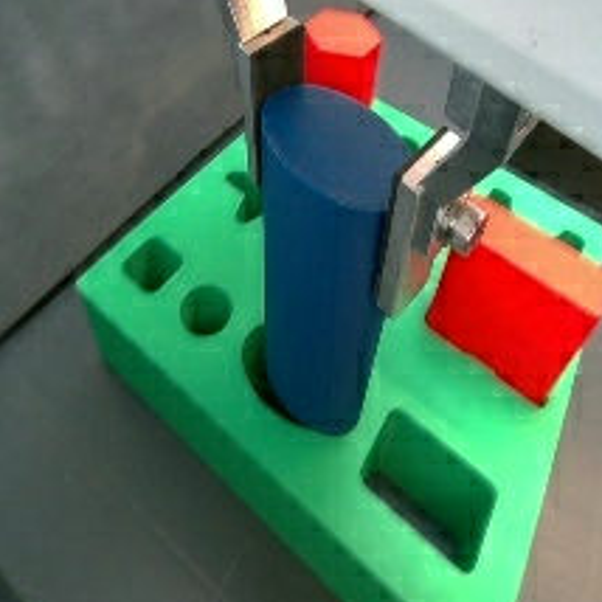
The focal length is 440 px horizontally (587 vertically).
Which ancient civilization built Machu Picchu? Machu Picchu was built by the Inca.
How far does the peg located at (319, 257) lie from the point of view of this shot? 132 millimetres
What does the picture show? A gripper holds a blue oval peg over a green block with shaped holes, with two red pieces nearby.
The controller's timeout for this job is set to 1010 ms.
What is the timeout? The timeout is 1010 ms.
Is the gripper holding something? Yes, it is.
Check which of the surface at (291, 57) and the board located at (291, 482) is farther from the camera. The board located at (291, 482)
